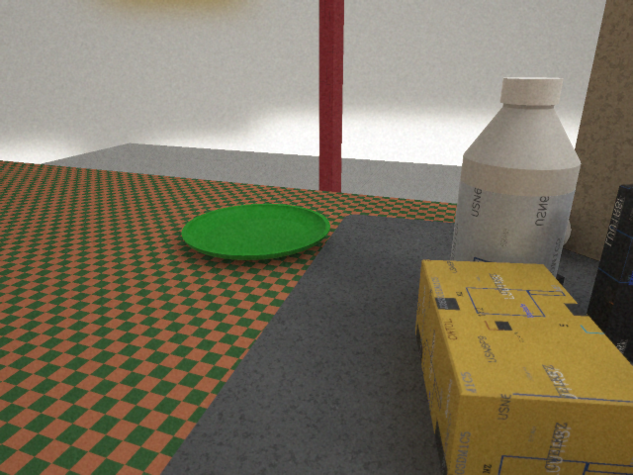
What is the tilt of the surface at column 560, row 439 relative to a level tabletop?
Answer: 90°
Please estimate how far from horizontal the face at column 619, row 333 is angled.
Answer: 90°
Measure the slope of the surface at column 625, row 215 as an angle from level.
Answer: 90°
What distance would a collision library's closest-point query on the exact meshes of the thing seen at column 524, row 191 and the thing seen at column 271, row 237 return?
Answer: 4.5 inches
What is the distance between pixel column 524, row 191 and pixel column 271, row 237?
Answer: 9.0 inches
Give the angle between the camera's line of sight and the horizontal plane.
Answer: 22°
